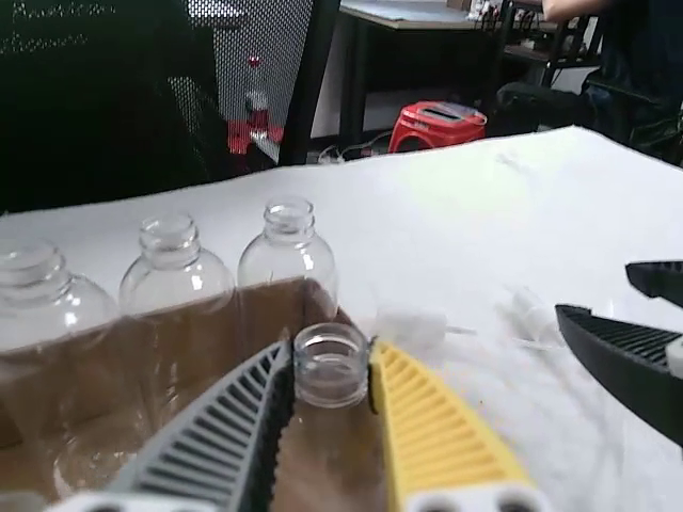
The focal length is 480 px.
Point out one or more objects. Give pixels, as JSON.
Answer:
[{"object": "uncapped bottle", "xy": [330, 363]}, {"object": "cardboard box", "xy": [202, 320]}]

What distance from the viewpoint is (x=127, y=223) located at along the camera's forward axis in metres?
0.42

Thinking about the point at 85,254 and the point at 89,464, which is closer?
the point at 89,464

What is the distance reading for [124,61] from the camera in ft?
1.70

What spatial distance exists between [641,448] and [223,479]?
28.1 centimetres

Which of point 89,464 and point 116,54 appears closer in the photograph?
point 89,464

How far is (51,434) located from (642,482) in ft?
1.01

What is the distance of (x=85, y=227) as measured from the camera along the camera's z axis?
0.41 meters

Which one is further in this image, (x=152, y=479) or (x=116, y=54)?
(x=116, y=54)

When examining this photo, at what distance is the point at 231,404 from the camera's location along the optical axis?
0.10 meters

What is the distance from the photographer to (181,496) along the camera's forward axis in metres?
0.08

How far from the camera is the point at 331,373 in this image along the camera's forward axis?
13.0 centimetres

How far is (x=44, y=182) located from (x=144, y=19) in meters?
0.21

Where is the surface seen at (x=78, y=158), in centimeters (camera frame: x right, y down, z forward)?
(-28.9, -10.7, 55.3)

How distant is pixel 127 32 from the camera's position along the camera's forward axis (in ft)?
1.66

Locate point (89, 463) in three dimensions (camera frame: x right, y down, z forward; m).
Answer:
(-0.120, 0.104, 0.239)

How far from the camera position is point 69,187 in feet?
1.86

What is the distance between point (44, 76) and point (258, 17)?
0.24 metres
